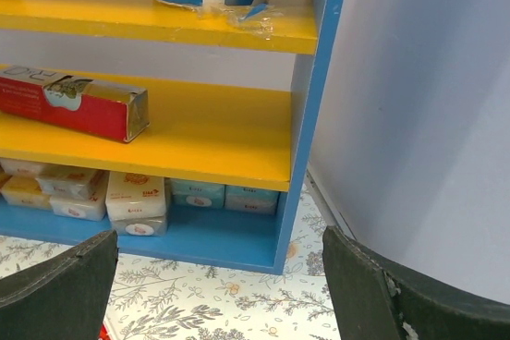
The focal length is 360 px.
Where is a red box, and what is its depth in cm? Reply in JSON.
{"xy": [106, 109], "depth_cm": 36.9}
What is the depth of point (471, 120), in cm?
32.0
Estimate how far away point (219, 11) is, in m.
0.289
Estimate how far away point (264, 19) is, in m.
0.260
